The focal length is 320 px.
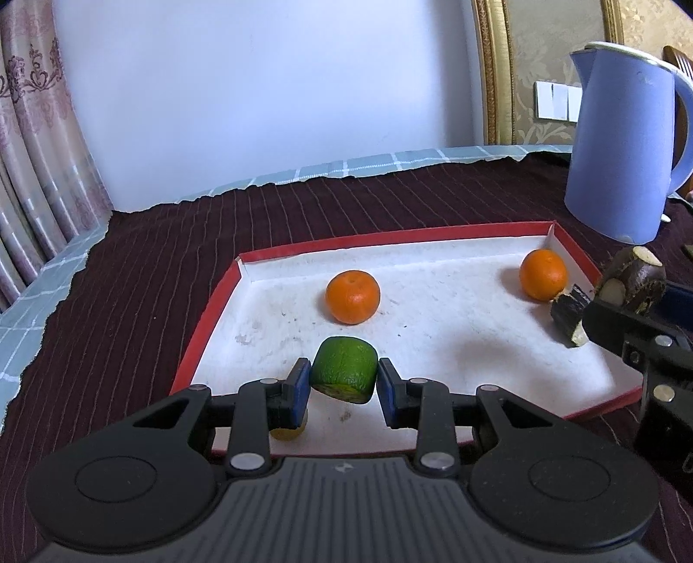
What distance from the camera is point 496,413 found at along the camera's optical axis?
0.075 meters

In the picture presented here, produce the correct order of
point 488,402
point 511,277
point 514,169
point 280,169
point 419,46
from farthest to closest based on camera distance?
point 280,169 > point 419,46 > point 514,169 > point 511,277 > point 488,402

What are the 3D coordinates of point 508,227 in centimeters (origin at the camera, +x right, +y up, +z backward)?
(15.5, 5.7, -27.3)

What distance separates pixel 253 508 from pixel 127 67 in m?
1.099

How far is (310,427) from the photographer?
0.632 ft

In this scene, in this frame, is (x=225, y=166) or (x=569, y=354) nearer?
(x=569, y=354)

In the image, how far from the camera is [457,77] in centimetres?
63.7

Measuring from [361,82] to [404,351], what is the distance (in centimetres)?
71.1

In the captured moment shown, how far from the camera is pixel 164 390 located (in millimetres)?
231

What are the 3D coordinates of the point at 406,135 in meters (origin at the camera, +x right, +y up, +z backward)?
(0.162, 0.394, -0.762)

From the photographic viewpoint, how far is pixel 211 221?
0.462m

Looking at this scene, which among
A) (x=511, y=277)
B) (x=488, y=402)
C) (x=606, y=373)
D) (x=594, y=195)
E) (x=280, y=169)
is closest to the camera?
(x=488, y=402)

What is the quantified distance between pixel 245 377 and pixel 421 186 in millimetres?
346

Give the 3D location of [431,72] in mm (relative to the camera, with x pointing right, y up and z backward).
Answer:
(213, 522, -641)

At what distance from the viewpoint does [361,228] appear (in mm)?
370

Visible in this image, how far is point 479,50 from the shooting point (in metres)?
0.512

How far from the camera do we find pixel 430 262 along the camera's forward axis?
0.969 feet

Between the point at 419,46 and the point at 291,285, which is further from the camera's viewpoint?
the point at 419,46

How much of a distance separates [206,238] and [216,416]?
0.384 meters

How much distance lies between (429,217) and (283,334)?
22.1cm

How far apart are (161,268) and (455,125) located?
74.4cm

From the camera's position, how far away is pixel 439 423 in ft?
0.247

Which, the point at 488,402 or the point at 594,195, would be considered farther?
the point at 594,195
